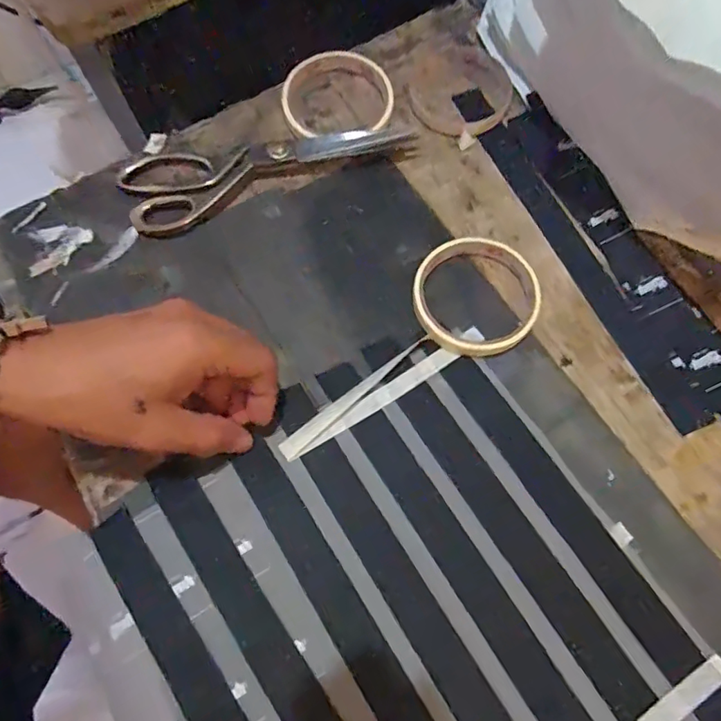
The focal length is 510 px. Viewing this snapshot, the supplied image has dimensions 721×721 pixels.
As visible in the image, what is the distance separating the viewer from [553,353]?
1.165 feet

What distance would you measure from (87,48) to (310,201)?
0.79 m

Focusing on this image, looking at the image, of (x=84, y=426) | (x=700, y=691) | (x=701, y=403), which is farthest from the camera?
(x=701, y=403)

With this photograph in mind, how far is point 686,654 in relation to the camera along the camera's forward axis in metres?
0.29

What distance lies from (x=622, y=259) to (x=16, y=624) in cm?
54.2

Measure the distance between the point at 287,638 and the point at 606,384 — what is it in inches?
10.00

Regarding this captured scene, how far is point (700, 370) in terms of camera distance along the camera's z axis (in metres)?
0.35

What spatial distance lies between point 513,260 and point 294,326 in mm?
165

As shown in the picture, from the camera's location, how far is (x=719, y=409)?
0.34 m

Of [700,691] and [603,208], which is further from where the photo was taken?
[603,208]

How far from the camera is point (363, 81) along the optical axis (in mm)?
429

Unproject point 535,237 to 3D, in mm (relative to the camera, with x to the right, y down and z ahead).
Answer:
(132, -92, 386)

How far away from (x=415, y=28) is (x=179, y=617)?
0.48 m

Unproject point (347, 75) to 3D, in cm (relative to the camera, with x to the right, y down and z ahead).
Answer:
(-1.1, -23.9, 43.1)

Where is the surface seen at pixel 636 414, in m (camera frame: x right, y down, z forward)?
(0.181, 0.036, 0.338)

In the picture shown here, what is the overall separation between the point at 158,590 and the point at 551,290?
31.7cm

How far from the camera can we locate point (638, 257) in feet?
1.24

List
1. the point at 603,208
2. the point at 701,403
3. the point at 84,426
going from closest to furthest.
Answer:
the point at 84,426, the point at 701,403, the point at 603,208

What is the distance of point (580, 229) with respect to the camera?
1.270ft

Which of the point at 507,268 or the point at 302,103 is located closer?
the point at 507,268

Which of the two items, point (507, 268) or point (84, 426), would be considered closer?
point (84, 426)

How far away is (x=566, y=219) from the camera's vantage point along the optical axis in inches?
15.33

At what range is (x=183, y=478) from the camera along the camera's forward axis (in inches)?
12.44
